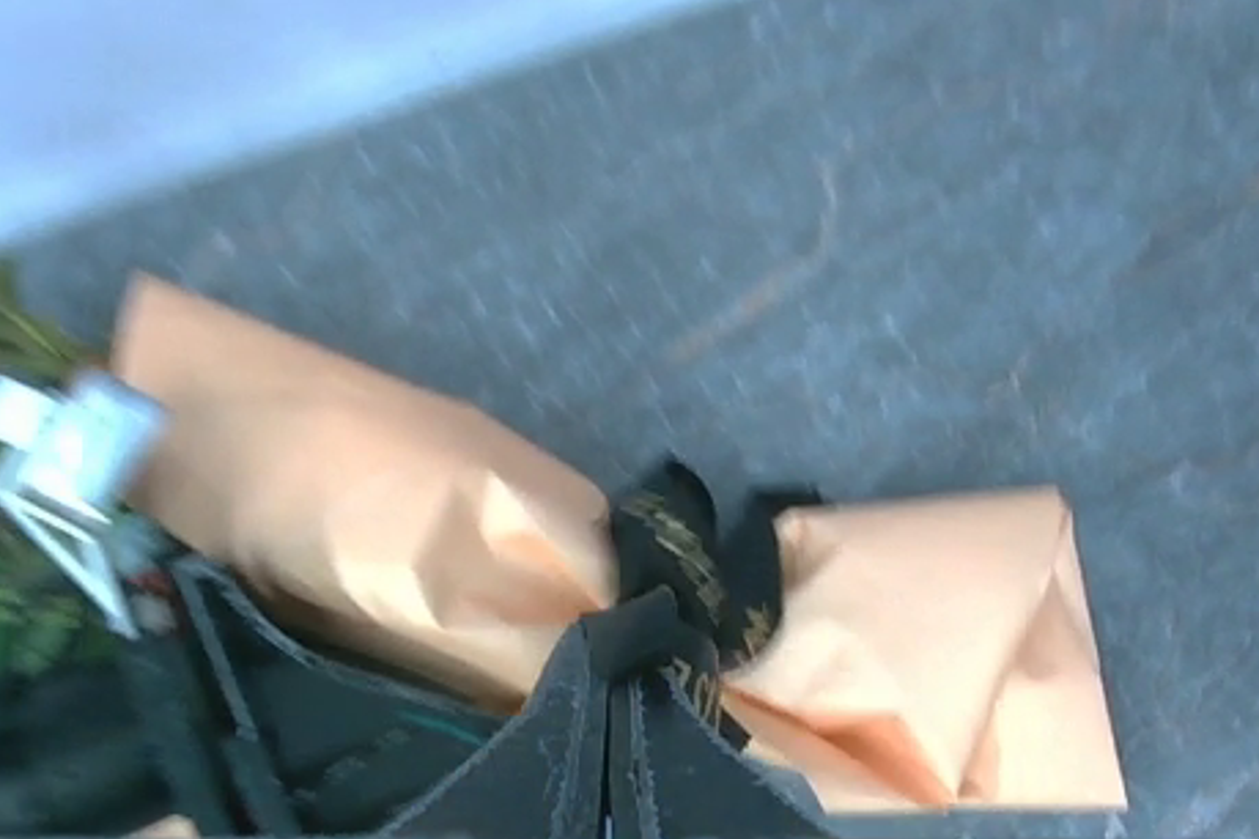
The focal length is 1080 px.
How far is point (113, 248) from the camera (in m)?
0.523
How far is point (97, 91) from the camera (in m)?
0.500
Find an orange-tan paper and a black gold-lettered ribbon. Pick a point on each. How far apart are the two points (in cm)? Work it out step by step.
Orange-tan paper: pixel (925, 675), depth: about 33.5 cm
Black gold-lettered ribbon: pixel (725, 579), depth: about 35.3 cm
Difference across the image: about 6.8 cm
Depth difference = 35.3 - 33.5 = 1.8 cm
Total distance = sqrt(difference across the image^2 + depth difference^2) = sqrt(6.8^2 + 1.8^2) = 7.0 cm
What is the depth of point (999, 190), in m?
0.433
